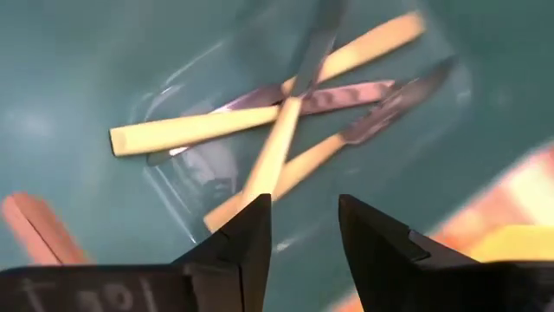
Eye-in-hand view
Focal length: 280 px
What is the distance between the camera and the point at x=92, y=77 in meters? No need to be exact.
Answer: 0.15 metres.
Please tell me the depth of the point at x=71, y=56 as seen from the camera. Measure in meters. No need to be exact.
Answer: 0.13 metres.
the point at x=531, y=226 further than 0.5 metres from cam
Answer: No.
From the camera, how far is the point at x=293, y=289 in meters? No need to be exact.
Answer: 0.15 metres.
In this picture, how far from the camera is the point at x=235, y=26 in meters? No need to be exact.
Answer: 0.19 metres.
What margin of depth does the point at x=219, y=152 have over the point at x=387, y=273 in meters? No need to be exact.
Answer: 0.13 metres.
